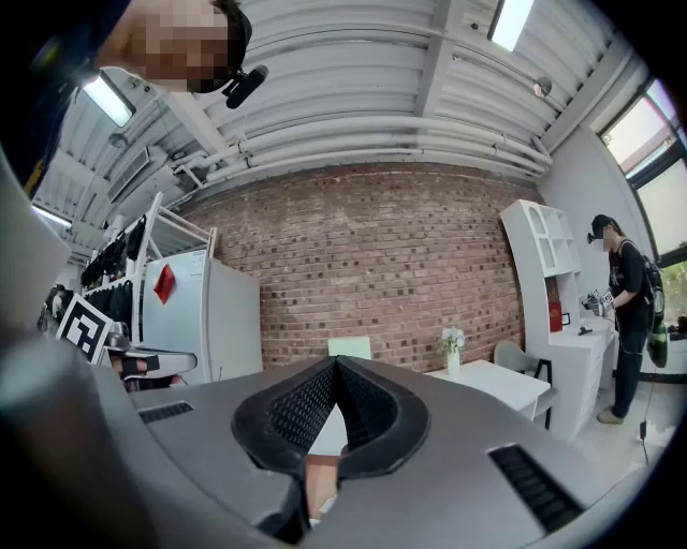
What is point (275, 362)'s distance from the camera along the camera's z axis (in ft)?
3.346

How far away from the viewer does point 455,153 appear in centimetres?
111.2

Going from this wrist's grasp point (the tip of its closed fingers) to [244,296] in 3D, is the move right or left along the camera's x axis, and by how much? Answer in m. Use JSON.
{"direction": "left", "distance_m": 0.569}

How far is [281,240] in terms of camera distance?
1184 mm

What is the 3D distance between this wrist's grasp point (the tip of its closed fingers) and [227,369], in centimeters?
85.1

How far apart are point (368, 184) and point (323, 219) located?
1.601 feet

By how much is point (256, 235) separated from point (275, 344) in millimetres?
862

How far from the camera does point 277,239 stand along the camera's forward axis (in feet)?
3.898

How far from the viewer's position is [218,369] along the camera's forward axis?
559 millimetres

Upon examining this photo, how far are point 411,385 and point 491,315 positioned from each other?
1.485 m

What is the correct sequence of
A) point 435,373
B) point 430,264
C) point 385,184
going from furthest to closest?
point 385,184
point 430,264
point 435,373

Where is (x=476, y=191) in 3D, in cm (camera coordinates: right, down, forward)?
(128.3, -80.1, 119.5)

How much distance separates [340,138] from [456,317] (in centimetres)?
159.7

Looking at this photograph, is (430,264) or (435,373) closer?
(435,373)

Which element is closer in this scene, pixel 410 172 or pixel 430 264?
pixel 430 264

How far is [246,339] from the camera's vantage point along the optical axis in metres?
0.826

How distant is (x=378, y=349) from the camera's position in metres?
1.009

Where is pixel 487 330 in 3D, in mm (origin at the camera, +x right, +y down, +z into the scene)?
(1127, 437, 969)

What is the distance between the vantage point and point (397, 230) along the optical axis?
1.154 metres

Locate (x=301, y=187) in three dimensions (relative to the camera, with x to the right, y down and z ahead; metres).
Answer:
(-0.355, -0.751, 1.269)

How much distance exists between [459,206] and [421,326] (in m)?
1.078

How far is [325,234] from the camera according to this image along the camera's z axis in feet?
3.853

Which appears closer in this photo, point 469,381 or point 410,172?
point 469,381

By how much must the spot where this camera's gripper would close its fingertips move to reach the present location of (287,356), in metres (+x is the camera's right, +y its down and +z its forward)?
(-0.379, 0.519, 0.920)

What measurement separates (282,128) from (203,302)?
1.270 meters

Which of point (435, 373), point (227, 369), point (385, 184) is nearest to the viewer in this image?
point (227, 369)

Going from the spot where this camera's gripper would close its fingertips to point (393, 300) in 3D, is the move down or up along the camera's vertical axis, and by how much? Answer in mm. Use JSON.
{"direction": "down", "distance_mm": 125}
